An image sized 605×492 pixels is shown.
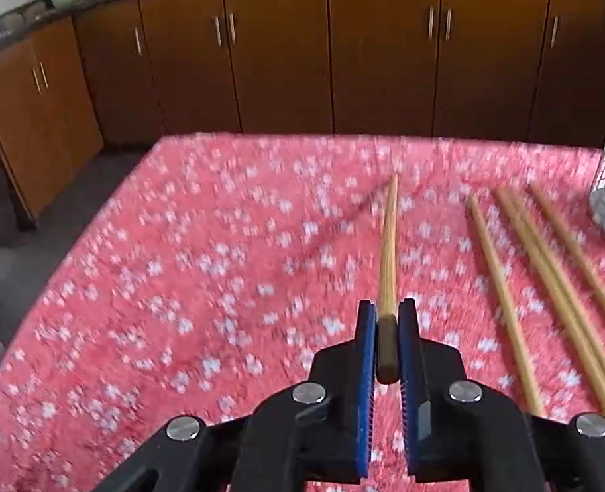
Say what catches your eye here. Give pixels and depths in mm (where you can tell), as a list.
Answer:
- red floral tablecloth (191, 284): 276 mm
- chopstick (388, 243)

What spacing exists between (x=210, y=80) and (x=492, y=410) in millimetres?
1587

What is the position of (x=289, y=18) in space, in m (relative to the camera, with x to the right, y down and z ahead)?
(-0.072, -0.756, 1.233)

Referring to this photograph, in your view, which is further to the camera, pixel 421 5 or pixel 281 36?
pixel 281 36

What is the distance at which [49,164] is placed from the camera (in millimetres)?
1436

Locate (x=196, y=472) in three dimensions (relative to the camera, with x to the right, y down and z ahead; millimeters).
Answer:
(-19, 37, 59)

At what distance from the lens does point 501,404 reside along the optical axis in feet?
0.211

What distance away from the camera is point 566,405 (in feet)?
0.564

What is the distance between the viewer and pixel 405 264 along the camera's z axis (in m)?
0.266

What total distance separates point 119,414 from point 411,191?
271mm

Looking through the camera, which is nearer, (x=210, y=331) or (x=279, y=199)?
(x=210, y=331)

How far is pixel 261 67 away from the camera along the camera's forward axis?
1.379 meters

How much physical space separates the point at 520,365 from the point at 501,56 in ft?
4.282

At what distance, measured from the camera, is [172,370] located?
22.5 cm

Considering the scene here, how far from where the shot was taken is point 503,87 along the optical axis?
4.025ft

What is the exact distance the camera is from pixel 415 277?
256 millimetres

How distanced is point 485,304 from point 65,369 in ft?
0.897

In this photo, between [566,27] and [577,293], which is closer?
[577,293]
